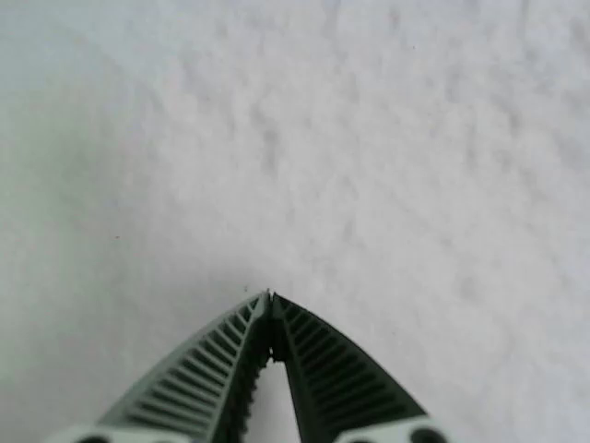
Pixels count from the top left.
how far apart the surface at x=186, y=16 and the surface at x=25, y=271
About 10.6 centimeters.

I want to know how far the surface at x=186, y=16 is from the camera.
That's 15.2 centimeters.

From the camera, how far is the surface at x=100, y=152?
It's roughly 14.7 centimeters from the lens.

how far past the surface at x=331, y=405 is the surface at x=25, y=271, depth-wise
5.9 centimeters, approximately.

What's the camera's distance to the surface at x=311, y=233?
Close to 13.3 centimeters.

